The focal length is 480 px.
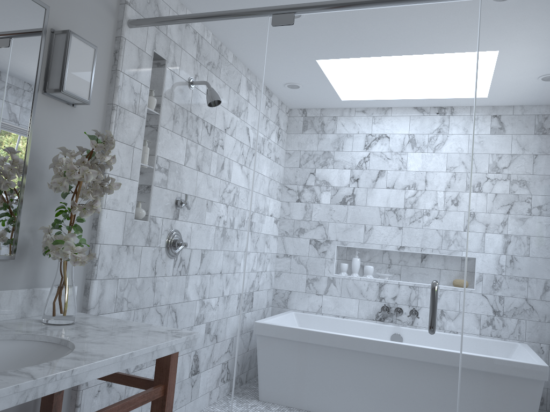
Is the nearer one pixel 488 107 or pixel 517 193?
pixel 517 193

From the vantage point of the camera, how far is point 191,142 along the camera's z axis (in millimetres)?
5792

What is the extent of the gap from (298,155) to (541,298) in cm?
350

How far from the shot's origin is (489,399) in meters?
4.33

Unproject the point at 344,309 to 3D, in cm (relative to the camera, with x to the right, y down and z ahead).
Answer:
(82, 123, 562)

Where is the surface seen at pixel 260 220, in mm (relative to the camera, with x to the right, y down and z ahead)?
(-189, 189, 6084)

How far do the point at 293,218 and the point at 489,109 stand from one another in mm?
3031

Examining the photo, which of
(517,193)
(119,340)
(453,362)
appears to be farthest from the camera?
(517,193)

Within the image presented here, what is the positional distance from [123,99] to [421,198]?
3.90m

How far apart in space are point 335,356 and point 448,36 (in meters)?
4.04

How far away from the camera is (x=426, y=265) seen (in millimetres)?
5750

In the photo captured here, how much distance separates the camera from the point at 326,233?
6144 mm

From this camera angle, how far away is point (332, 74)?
21.9 feet

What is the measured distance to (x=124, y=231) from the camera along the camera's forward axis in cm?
502

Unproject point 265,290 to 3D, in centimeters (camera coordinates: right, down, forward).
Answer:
(-12, 104, 586)

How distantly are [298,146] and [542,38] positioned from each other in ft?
10.8

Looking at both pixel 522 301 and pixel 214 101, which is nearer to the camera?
pixel 522 301

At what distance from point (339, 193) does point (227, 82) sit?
6.96 feet

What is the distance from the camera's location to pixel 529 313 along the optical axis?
17.3 feet

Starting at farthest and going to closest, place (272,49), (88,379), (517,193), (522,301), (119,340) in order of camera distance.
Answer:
(272,49) > (517,193) > (522,301) > (119,340) > (88,379)

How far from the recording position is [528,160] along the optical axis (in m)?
6.04

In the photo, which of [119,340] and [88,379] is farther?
[119,340]

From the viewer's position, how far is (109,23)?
2.20 meters
